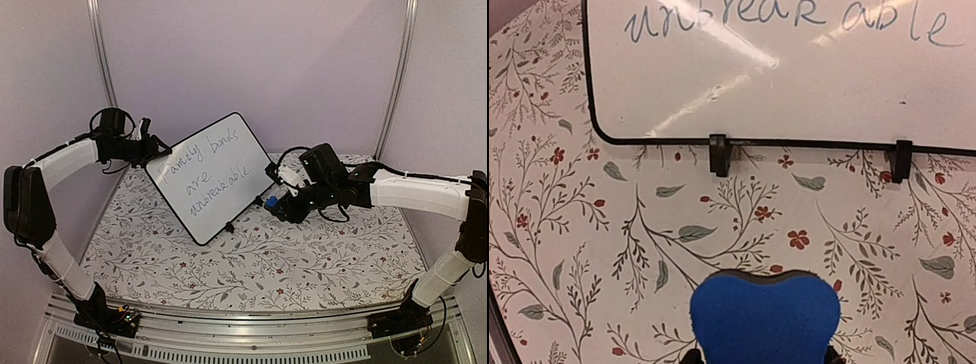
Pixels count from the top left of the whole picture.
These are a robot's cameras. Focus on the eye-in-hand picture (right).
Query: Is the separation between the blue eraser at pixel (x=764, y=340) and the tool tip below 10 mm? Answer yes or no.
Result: no
